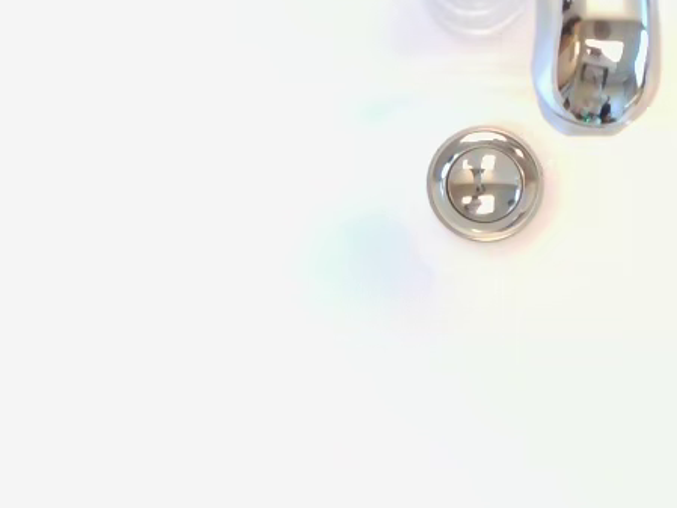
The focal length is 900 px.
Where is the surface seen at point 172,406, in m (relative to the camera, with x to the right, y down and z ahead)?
(-0.088, 0.081, 0.483)

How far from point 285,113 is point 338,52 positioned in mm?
45

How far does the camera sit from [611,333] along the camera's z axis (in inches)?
18.40

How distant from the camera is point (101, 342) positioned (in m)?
0.490

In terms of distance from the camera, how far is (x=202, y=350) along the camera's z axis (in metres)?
0.486

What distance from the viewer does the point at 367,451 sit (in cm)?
47.4

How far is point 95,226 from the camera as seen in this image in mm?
497

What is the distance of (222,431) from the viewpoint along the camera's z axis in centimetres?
48.0

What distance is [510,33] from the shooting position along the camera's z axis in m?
0.492

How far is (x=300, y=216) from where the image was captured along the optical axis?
1.604 ft

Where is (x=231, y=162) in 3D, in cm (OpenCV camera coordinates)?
(-5.9, -5.0, 49.4)

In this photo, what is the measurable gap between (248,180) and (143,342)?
0.104 m

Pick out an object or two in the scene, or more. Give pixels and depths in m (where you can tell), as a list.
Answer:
- drain [486, 181]: 0.473 m
- spout [594, 12]

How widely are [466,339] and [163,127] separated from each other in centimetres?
20.2

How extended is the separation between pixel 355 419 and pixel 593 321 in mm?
134
